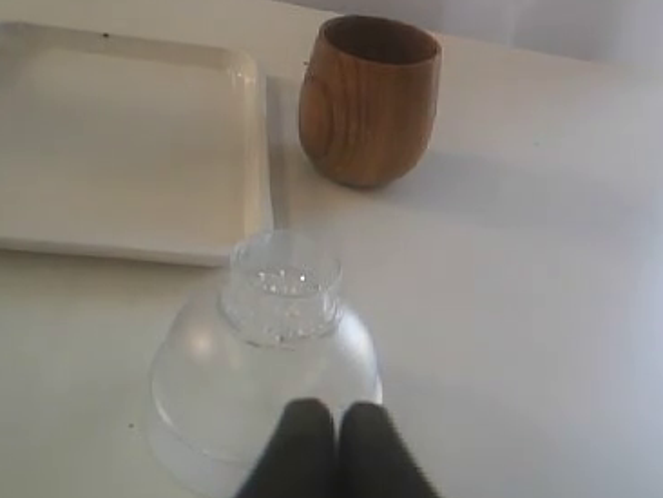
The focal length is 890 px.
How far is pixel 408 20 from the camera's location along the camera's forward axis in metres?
0.755

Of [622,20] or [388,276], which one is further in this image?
[622,20]

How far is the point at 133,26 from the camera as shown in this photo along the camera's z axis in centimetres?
64.7

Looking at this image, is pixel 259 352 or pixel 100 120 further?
pixel 100 120

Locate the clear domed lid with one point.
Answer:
[267, 375]

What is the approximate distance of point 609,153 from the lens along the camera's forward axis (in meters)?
0.590

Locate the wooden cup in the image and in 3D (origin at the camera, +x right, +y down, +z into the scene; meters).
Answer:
[372,98], at (0.021, -0.078, 0.463)

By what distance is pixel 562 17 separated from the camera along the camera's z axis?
736 millimetres

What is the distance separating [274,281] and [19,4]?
43.3cm

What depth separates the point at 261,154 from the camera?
1.643ft

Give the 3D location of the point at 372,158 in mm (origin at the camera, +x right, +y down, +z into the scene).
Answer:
(22, -49, 482)

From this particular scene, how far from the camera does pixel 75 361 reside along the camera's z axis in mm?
358

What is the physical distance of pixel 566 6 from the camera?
2.400 feet

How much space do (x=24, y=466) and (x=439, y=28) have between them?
550mm

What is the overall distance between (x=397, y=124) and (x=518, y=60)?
0.272m

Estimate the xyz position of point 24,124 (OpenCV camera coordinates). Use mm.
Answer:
(-172, -70, 501)

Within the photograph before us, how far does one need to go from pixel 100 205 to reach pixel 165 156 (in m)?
0.062

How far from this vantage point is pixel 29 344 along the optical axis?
1.187 ft

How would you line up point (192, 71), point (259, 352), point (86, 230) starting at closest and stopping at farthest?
point (259, 352) < point (86, 230) < point (192, 71)
